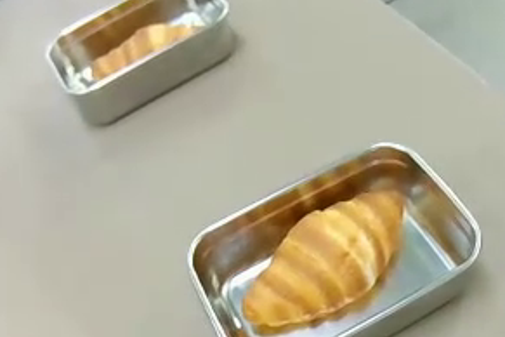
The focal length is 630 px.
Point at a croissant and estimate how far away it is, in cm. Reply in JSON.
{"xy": [332, 256], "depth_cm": 43.6}
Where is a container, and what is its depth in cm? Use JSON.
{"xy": [233, 251], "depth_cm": 46.5}
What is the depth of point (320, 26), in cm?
64.2
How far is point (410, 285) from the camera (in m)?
0.453
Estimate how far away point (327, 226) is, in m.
0.448
